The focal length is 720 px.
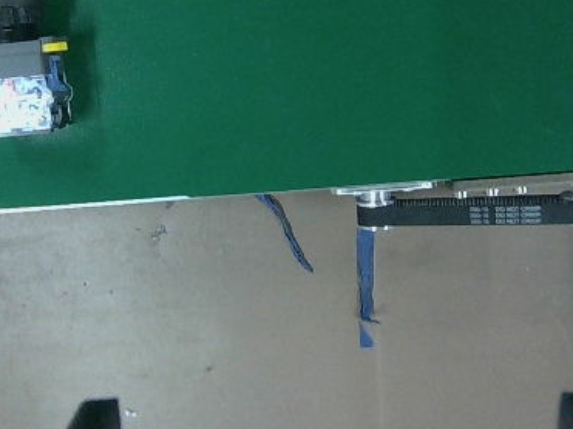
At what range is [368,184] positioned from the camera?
1.099ft

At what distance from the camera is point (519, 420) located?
434 millimetres

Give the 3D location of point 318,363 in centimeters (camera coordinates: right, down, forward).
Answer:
(1.9, 8.6, 42.8)

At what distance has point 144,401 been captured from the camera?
432mm

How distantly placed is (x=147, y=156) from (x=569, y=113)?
197mm

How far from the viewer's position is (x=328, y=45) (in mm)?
326

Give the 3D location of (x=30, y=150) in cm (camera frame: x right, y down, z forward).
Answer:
(-12.0, -3.0, 33.5)

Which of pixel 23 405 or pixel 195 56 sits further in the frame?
pixel 23 405

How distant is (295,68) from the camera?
328mm

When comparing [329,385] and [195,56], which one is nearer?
[195,56]

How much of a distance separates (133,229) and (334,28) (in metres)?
0.170

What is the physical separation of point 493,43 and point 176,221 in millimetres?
198

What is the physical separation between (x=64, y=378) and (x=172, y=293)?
82 mm

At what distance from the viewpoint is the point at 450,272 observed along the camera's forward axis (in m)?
0.418

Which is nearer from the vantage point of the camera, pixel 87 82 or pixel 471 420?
pixel 87 82

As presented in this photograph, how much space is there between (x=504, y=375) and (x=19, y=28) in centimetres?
32.4

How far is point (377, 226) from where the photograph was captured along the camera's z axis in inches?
14.58

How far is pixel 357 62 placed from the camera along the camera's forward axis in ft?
1.073

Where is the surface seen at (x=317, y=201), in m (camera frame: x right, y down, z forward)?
(0.018, -0.008, 0.411)

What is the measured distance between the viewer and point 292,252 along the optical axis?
41.6 centimetres

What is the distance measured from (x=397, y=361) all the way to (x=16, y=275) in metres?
0.227
